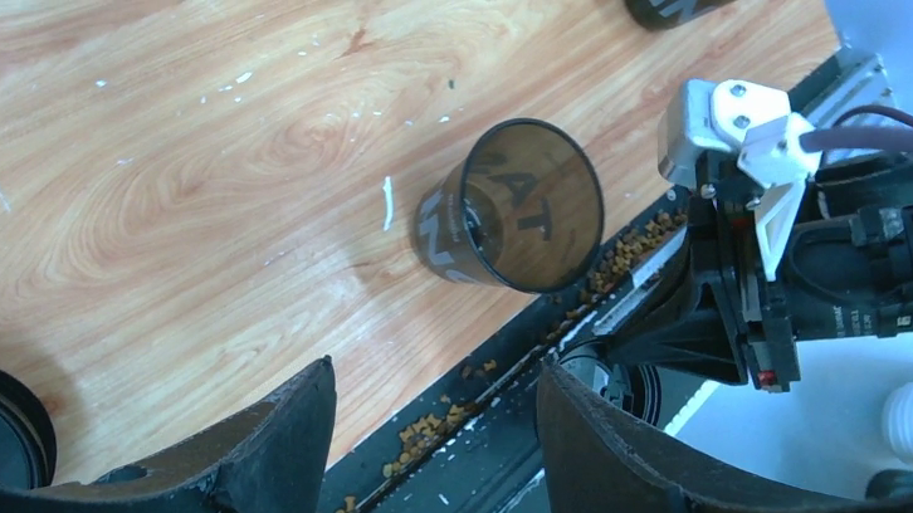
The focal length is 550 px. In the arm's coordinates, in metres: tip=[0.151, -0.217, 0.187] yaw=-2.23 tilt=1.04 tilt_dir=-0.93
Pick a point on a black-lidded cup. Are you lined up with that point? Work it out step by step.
Black-lidded cup: at (511, 219)
Going straight down, the gripper lands at: (303, 360)
Gap right in the picture ≈ 0.125 m
Gap up in the picture ≈ 0.093 m
Picture right, in the arm's axes = (cos(yaw), sin(yaw)) = (cos(-2.23), sin(-2.23)) = (-0.612, -0.790)
Picture up, in the arm's axes = (-sin(yaw), cos(yaw)) = (0.790, -0.612)
Move = gap right × picture right + gap up × picture up = 0.125 × (-0.612, -0.790) + 0.093 × (0.790, -0.612) = (-0.003, -0.156) m
Goal = tip + move = (0.151, -0.217) + (-0.003, -0.156) = (0.148, -0.373) m
Distance to move = √((-0.003)² + (-0.156)²) = 0.156 m
Lined up (within 0.02 m)? 0.156 ≥ 0.02, so no
